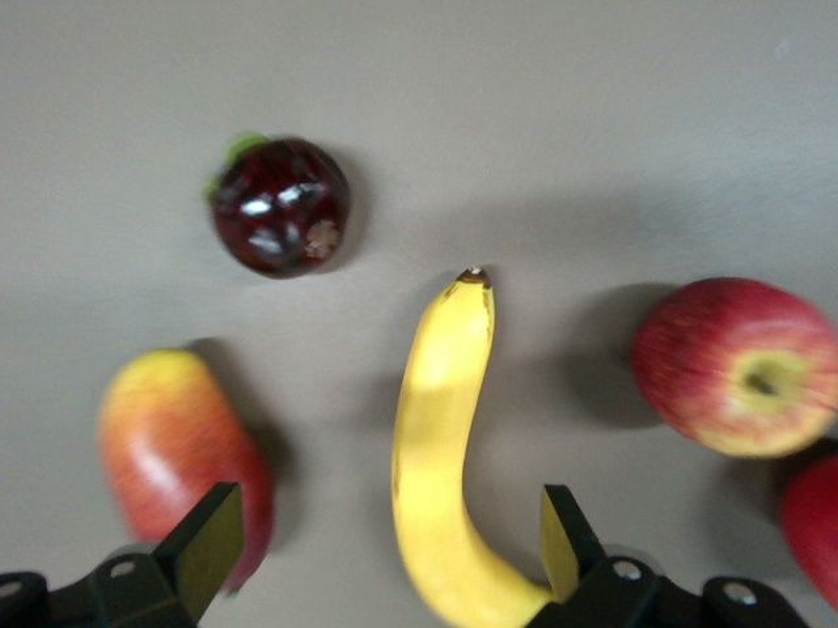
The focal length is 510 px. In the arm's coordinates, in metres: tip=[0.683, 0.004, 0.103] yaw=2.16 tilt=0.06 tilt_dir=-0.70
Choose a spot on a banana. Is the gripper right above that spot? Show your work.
Banana: pixel (439, 445)
Spot straight below the gripper: (408, 442)
Error right in the picture ≈ 0.013 m
Error up in the picture ≈ -0.002 m
Picture right, in the arm's axes = (cos(yaw), sin(yaw)) = (cos(2.16), sin(2.16)) = (-0.556, 0.831)
Picture up, in the arm's axes = (-sin(yaw), cos(yaw)) = (-0.831, -0.556)
Move = error right × picture right + error up × picture up = 0.013 × (-0.556, 0.831) + (-0.002) × (-0.831, -0.556) = (-0.006, 0.012) m
New position = tip + move = (0.683, 0.004) + (-0.006, 0.012) = (0.677, 0.016) m
Length of the move = √((-0.006)² + 0.012²) = 0.013 m
Lined up (within 0.02 m)? 0.013 < 0.02, so yes
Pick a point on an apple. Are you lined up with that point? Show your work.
Apple: pixel (739, 366)
Spot straight below the gripper: (408, 442)
Error right in the picture ≈ 0.127 m
Error up in the picture ≈ 0.039 m
Picture right, in the arm's axes = (cos(yaw), sin(yaw)) = (cos(2.16), sin(2.16)) = (-0.556, 0.831)
Picture up, in the arm's axes = (-sin(yaw), cos(yaw)) = (-0.831, -0.556)
Move = error right × picture right + error up × picture up = 0.127 × (-0.556, 0.831) + 0.039 × (-0.831, -0.556) = (-0.103, 0.084) m
New position = tip + move = (0.683, 0.004) + (-0.103, 0.084) = (0.580, 0.088) m
Length of the move = √((-0.103)² + 0.084²) = 0.133 m
Lined up (within 0.02 m)? 0.133 ≥ 0.02, so no
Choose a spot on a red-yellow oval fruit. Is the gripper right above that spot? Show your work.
Red-yellow oval fruit: pixel (178, 452)
Spot straight below the gripper: (408, 442)
Error right in the picture ≈ -0.100 m
Error up in the picture ≈ 0.000 m
Picture right, in the arm's axes = (cos(yaw), sin(yaw)) = (cos(2.16), sin(2.16)) = (-0.556, 0.831)
Picture up, in the arm's axes = (-sin(yaw), cos(yaw)) = (-0.831, -0.556)
Move = error right × picture right + error up × picture up = -0.100 × (-0.556, 0.831) + 0.000 × (-0.831, -0.556) = (0.056, -0.083) m
New position = tip + move = (0.683, 0.004) + (0.056, -0.083) = (0.739, -0.079) m
Length of the move = √(0.056² + (-0.083)²) = 0.100 m
Lined up (within 0.02 m)? 0.100 ≥ 0.02, so no
